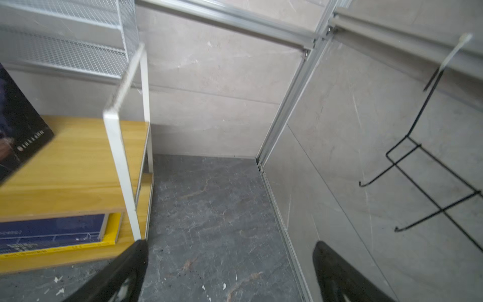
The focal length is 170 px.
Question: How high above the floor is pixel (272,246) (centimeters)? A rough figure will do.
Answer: 0 cm

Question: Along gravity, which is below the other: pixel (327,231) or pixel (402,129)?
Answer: pixel (327,231)

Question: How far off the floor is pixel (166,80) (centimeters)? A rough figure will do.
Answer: 24 cm

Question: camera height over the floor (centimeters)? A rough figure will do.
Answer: 46 cm

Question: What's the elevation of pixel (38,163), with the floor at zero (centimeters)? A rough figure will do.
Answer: 21 cm

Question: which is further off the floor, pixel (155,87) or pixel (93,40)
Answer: pixel (93,40)

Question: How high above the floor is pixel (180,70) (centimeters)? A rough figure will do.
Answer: 27 cm

